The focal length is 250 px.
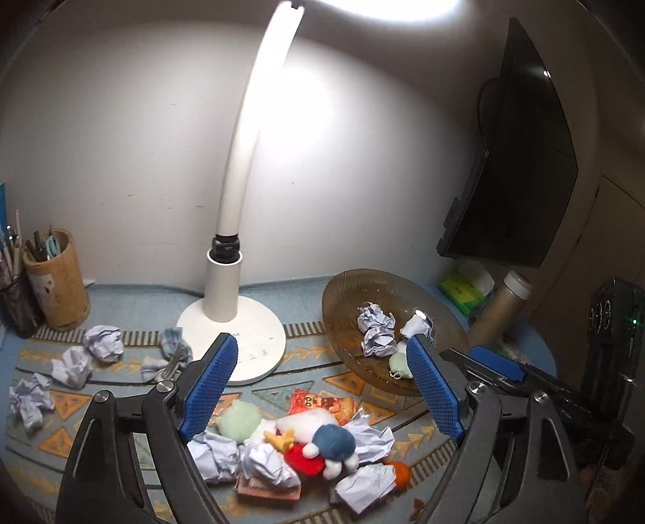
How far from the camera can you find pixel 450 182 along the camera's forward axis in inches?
18.18

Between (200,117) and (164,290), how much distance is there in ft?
0.888

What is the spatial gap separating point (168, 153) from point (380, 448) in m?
0.419

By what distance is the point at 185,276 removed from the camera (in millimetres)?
356

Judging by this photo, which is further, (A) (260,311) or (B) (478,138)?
(B) (478,138)

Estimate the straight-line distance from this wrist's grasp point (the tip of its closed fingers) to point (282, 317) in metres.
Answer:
0.279

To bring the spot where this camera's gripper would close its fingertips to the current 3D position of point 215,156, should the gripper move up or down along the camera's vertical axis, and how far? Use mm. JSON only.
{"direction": "up", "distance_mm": 179}

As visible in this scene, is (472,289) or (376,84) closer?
(376,84)

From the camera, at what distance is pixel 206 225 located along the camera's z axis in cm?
32.6

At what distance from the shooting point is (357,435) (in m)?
0.208

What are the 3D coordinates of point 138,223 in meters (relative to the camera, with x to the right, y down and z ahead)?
(-0.257, -0.064, 0.277)

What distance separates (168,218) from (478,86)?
0.628m

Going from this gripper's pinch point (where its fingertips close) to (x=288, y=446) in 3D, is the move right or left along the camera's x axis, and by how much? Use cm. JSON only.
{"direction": "left", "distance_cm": 2.6}

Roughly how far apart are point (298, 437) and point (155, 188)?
0.336 metres

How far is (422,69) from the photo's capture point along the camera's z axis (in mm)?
286

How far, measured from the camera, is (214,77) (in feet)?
0.700

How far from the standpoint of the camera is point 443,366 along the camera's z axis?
0.088 meters

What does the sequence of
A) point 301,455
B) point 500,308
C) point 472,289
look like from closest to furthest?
point 301,455 → point 500,308 → point 472,289

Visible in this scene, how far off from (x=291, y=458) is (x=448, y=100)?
1.867 feet

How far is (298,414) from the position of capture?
0.213 m

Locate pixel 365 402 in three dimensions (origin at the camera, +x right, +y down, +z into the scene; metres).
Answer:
(0.064, 0.186, 0.303)

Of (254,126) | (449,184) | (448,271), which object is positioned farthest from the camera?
(448,271)

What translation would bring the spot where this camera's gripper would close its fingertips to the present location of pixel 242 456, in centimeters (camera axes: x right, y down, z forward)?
(-6.3, 11.9, 2.3)

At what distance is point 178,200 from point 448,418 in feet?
1.168

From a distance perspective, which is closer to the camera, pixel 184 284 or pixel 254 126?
pixel 254 126

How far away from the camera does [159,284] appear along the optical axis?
0.343m

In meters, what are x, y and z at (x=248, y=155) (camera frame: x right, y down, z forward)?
(-0.072, -0.116, 0.227)
